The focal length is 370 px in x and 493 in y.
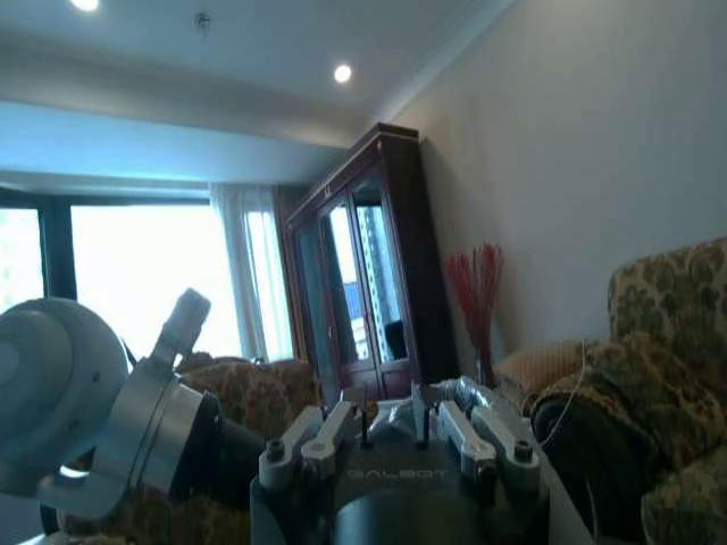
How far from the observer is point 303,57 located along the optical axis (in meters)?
2.564

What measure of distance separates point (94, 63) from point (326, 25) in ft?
4.592

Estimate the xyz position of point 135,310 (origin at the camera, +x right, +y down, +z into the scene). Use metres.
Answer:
(-2.030, 0.201, 3.210)

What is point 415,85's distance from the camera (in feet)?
9.602

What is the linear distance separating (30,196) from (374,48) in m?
2.772

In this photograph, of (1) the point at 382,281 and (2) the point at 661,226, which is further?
(1) the point at 382,281

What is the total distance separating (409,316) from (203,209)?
2.353m

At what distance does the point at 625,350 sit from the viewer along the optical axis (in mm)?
1295

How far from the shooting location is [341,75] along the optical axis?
9.309ft

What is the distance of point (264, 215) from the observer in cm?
398.1

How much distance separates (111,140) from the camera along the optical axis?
243.2cm

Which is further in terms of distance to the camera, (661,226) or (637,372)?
(661,226)

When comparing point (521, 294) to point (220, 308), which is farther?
point (220, 308)

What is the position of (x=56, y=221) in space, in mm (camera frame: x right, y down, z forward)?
(-2496, -348, 2932)

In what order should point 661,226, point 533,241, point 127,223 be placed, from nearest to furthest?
1. point 661,226
2. point 533,241
3. point 127,223

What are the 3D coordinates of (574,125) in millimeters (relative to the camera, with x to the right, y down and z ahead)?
(1129, -634, 2013)

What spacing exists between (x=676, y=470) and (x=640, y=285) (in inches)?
26.56

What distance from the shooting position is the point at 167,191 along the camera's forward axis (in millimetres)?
3433

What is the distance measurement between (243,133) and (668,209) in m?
2.622

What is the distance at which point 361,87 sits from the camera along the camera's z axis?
3036mm

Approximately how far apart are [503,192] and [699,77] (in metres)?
0.981

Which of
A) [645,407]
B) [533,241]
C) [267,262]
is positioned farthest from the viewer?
[267,262]

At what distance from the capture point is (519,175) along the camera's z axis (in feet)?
7.468
